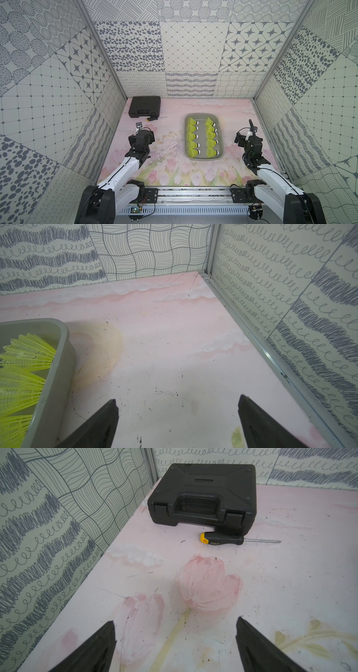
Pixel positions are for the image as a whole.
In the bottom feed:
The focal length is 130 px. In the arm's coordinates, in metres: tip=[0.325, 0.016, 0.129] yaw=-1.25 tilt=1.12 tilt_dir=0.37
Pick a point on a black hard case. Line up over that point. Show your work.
Black hard case: pixel (203, 496)
Going straight down, the gripper lands at: (184, 643)
Error right in the picture ≈ 0.056 m
Error up in the picture ≈ 0.242 m
Picture right, in the arm's axes = (cos(yaw), sin(yaw)) = (cos(-1.25), sin(-1.25)) = (0.315, -0.949)
Picture up, in the arm's axes = (-sin(yaw), cos(yaw)) = (0.949, 0.315)
Move = error right · picture right + error up · picture up = 0.056 · (0.315, -0.949) + 0.242 · (0.949, 0.315) = (0.247, 0.023) m
Target = tip + move = (0.325, 0.016) + (0.247, 0.023) = (0.572, 0.039) m
Length of the move = √(0.247² + 0.023²) = 0.248 m
Already lined up (within 0.02 m)? 0.248 ≥ 0.02, so no
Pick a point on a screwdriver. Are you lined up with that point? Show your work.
Screwdriver: pixel (223, 540)
Going straight down, the gripper lands at: (184, 643)
Error right in the picture ≈ 0.090 m
Error up in the picture ≈ 0.165 m
Picture right, in the arm's axes = (cos(yaw), sin(yaw)) = (cos(-1.25), sin(-1.25)) = (0.315, -0.949)
Picture up, in the arm's axes = (-sin(yaw), cos(yaw)) = (0.949, 0.315)
Move = error right · picture right + error up · picture up = 0.090 · (0.315, -0.949) + 0.165 · (0.949, 0.315) = (0.185, -0.033) m
Target = tip + move = (0.325, 0.016) + (0.185, -0.033) = (0.510, -0.017) m
Length of the move = √(0.185² + (-0.033)²) = 0.188 m
Lined up (within 0.02 m)? 0.188 ≥ 0.02, so no
